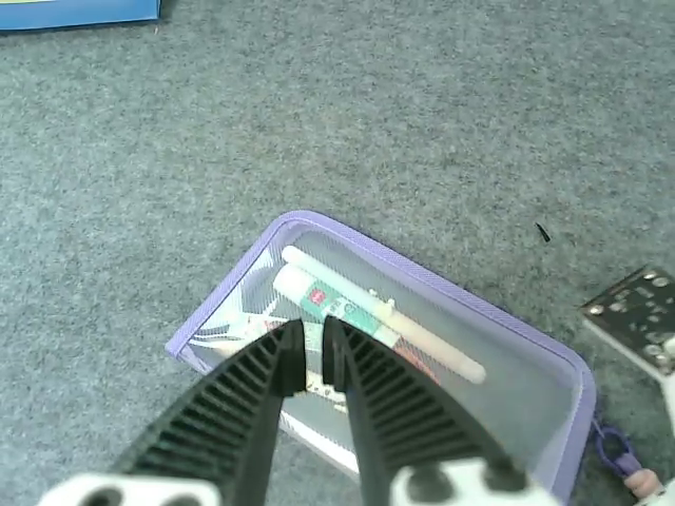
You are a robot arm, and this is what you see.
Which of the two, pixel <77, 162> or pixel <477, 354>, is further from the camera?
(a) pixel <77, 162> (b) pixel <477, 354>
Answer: a
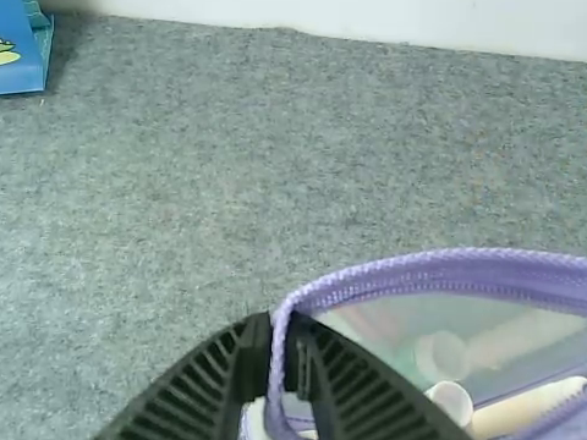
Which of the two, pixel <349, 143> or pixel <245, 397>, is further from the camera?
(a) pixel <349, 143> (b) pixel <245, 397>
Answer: a
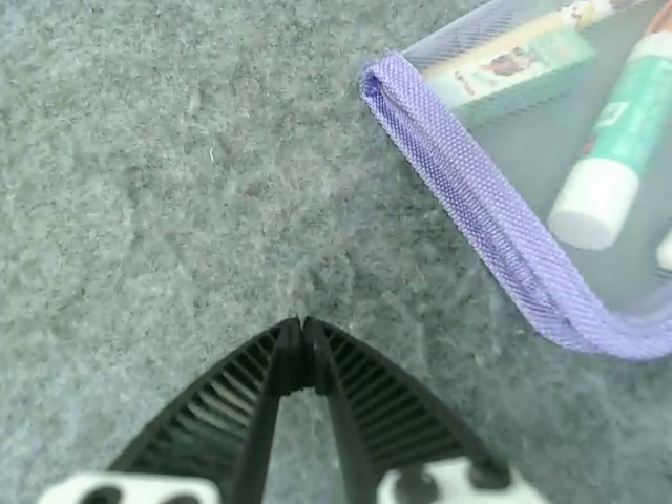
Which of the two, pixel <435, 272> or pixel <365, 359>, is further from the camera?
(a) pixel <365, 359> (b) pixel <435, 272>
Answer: b
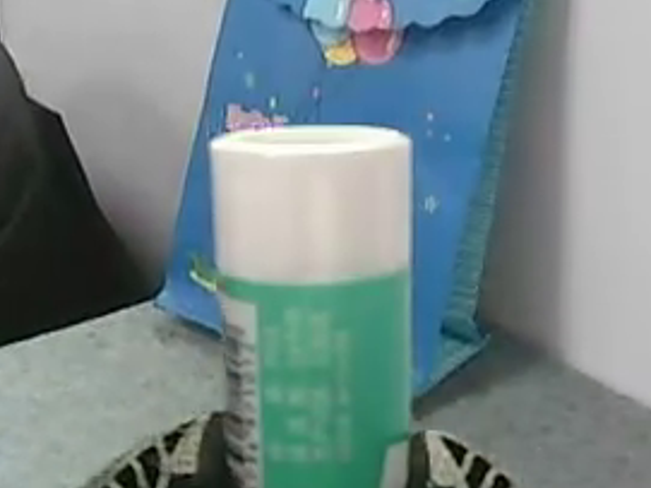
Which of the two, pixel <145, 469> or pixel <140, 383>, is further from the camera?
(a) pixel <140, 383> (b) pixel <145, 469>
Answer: a
